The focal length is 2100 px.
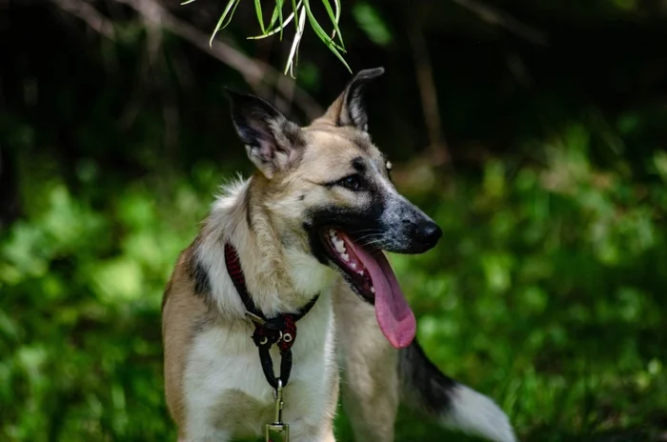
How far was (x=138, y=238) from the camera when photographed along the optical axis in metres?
14.7

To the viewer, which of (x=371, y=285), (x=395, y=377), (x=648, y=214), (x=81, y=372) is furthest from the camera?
(x=648, y=214)

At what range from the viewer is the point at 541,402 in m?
10.4

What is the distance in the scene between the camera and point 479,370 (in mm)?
11695

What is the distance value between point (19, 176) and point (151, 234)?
145cm

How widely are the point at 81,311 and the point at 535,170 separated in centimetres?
575

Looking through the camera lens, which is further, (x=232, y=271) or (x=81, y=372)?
(x=81, y=372)

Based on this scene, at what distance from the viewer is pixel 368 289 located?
7.59 meters

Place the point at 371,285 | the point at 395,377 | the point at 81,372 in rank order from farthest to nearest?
the point at 81,372, the point at 395,377, the point at 371,285

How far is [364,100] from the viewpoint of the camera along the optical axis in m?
8.79

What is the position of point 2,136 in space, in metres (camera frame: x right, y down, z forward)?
(-2.38, -0.61, 15.12)

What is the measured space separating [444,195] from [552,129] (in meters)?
1.44

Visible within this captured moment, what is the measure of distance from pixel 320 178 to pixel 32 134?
945 centimetres

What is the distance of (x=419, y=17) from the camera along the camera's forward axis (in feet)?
53.7

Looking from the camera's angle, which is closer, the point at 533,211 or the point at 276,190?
the point at 276,190

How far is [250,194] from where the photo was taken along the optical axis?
8.07m

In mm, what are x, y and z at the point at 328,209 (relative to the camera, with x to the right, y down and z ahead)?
(-19, -44, 7707)

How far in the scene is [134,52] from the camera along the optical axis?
16.7m

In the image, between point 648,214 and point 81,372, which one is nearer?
point 81,372

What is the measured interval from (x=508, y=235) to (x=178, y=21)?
2892 millimetres

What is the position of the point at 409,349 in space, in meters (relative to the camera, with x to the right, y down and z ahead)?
(0.35, 0.59, 9.62)

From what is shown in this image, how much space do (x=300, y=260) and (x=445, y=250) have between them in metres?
7.41

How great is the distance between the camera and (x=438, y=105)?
20203mm
